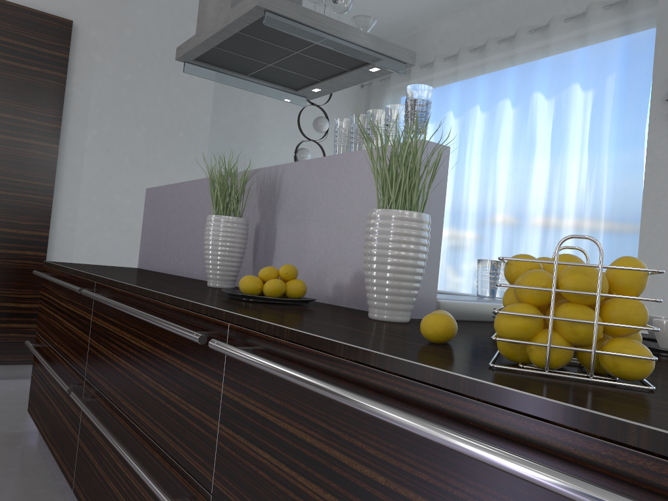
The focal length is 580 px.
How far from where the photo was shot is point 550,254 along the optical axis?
447 centimetres

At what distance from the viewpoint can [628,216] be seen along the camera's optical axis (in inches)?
156

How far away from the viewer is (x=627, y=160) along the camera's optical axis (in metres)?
4.01

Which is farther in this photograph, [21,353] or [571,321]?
[21,353]

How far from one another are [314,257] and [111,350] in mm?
696

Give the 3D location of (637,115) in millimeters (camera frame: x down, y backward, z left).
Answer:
(-931, -3999, -2094)

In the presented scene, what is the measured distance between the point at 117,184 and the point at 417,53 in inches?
135

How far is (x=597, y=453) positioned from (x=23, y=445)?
283cm

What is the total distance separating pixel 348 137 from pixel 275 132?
4.41 meters

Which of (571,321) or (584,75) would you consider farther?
(584,75)

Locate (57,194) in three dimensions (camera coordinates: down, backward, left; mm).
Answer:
(-392, -4064, 1946)

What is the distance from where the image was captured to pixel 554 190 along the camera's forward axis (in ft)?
14.7

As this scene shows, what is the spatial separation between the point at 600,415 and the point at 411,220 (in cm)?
77

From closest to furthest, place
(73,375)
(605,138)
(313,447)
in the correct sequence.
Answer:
(313,447)
(73,375)
(605,138)

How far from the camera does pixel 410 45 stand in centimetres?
615

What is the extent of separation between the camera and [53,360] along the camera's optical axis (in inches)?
99.2

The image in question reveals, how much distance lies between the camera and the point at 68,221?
13.5ft

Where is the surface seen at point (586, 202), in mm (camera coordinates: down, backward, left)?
(-351, -4237, -1851)

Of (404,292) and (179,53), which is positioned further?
(179,53)

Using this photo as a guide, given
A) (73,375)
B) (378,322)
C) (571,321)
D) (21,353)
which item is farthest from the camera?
(21,353)

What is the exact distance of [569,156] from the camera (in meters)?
4.44

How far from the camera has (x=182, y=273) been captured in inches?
105

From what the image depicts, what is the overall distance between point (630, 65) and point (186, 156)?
3339 millimetres
